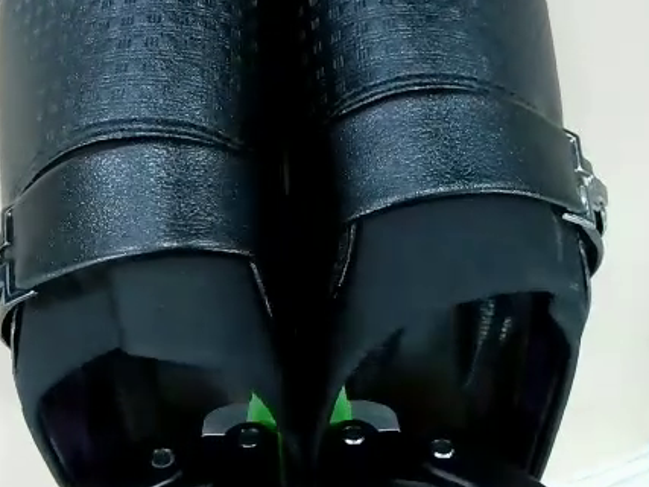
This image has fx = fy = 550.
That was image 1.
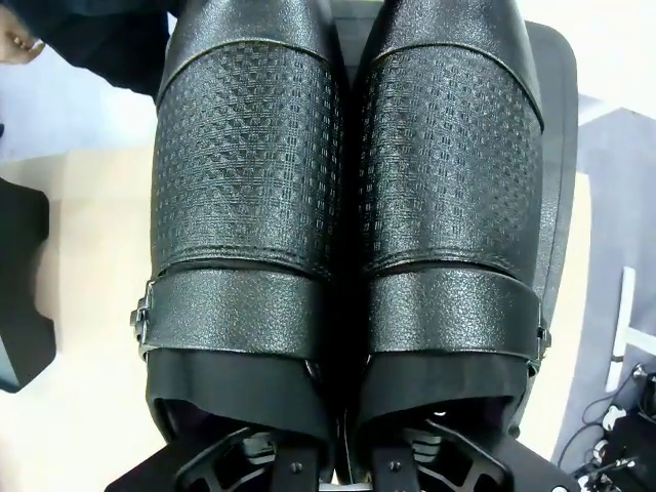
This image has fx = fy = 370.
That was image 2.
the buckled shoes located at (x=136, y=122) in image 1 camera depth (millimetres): 99
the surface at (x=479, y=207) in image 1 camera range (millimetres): 102
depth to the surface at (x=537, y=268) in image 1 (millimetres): 103
